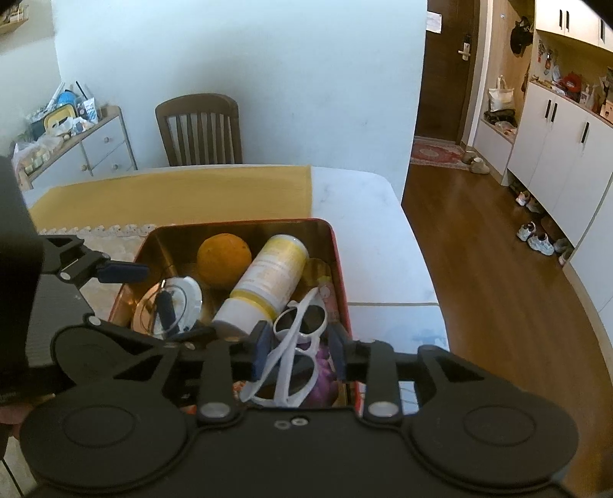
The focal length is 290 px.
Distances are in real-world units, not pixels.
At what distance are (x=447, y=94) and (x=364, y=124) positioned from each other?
1.876m

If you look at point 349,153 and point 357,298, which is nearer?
point 357,298

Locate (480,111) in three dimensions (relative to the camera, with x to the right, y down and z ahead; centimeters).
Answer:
(170.8, -143.4, 203.4)

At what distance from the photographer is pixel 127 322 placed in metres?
0.208

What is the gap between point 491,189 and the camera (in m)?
1.885

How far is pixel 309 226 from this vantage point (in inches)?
10.45

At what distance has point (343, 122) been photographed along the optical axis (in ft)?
3.391

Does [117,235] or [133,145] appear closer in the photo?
[117,235]

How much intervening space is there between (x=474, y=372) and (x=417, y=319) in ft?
0.646

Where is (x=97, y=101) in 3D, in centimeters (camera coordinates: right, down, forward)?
(-94.6, -74.8, 91.3)

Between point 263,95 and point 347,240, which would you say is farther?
point 263,95

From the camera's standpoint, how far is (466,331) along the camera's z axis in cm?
103.8

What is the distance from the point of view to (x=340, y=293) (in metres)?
0.210

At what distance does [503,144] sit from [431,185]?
86.6 cm

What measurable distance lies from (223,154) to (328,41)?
59.8 cm

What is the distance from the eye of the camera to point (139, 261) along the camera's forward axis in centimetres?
23.4

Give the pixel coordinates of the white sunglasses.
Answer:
(303, 326)

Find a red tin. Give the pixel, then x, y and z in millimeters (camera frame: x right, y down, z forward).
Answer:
[323,245], at (22, -16, 270)

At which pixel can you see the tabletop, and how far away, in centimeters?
(383, 245), 33.2 centimeters

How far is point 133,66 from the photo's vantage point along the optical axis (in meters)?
0.829
